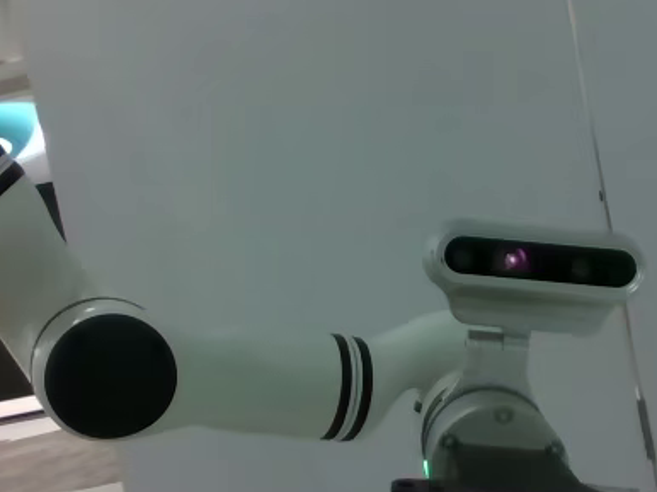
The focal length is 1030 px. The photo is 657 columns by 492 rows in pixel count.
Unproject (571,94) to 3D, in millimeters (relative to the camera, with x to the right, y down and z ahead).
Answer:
(171, -106, 727)

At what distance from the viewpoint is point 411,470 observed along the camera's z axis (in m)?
0.760

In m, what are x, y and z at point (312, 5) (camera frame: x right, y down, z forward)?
(-0.011, -0.171, 0.747)

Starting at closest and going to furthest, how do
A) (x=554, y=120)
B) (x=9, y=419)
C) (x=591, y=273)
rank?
1. (x=591, y=273)
2. (x=554, y=120)
3. (x=9, y=419)

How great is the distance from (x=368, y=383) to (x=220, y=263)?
0.280m

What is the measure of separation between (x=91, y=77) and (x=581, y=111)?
1.174 ft

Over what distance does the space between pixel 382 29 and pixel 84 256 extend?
28.2cm

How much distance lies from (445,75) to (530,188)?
3.96 inches

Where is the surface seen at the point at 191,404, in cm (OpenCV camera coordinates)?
(-6.4, 7.4, 48.3)

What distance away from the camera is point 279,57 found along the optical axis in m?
0.755

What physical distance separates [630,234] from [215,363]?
0.366m

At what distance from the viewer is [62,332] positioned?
1.527 ft

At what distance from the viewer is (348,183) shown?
757 mm

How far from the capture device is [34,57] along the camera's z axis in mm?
790

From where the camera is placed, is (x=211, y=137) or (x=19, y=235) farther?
(x=211, y=137)

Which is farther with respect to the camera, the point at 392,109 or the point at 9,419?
the point at 9,419

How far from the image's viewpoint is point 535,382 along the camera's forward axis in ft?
2.445

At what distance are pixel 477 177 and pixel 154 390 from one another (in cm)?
34.6

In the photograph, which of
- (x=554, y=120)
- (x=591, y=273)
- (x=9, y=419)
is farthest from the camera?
(x=9, y=419)

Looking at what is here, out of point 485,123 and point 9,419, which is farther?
point 9,419

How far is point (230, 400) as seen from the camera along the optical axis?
49.2 cm

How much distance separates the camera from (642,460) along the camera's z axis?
73.4 centimetres

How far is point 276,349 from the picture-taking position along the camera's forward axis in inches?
19.88
